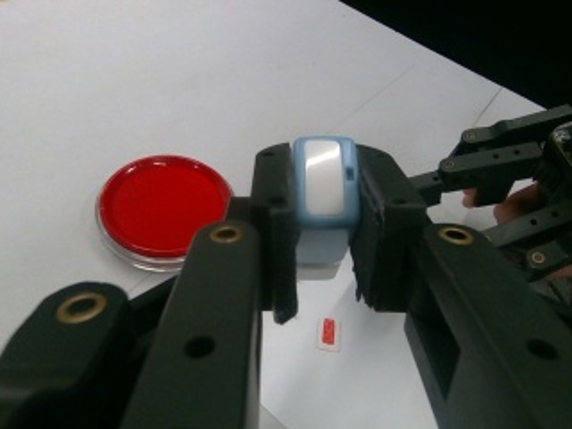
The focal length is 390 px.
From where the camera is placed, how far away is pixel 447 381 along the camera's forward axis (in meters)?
0.070

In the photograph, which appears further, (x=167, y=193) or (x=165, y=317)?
(x=167, y=193)

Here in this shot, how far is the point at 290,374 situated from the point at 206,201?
0.362 ft

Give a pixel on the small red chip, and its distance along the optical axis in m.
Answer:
(326, 333), 0.213 m

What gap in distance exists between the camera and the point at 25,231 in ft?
0.694

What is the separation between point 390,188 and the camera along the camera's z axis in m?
0.090

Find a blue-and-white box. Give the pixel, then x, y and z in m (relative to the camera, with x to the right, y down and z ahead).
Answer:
[322, 190], at (0.010, -0.006, 0.101)

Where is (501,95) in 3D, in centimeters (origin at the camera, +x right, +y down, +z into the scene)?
(24.9, -13.8, 44.1)

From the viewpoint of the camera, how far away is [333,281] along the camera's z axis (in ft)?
0.772

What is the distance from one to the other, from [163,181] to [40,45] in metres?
0.191

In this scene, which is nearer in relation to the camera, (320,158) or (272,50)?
(320,158)

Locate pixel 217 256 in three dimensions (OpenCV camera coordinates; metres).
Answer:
(-0.013, 0.008, 0.072)

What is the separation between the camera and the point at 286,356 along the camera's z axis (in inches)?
7.87

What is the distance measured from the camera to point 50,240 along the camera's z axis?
212 mm

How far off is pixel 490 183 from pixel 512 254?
0.154 feet

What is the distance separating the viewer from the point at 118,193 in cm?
22.4

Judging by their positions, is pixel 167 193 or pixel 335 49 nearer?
pixel 167 193

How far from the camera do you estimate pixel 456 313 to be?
2.50 inches
